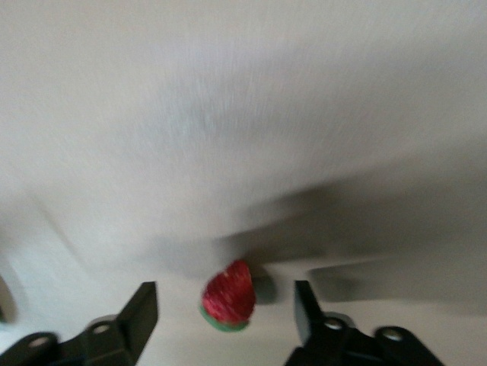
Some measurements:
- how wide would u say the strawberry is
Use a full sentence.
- Side to side, the width of the strawberry is about 2.7 cm.
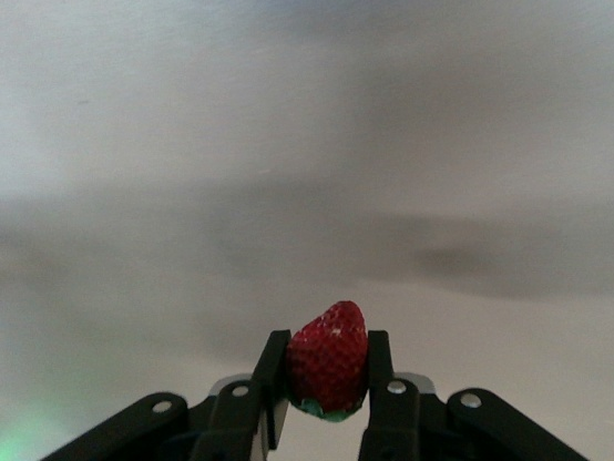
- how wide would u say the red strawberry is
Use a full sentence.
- Side to side, the width of the red strawberry is about 2.6 cm.
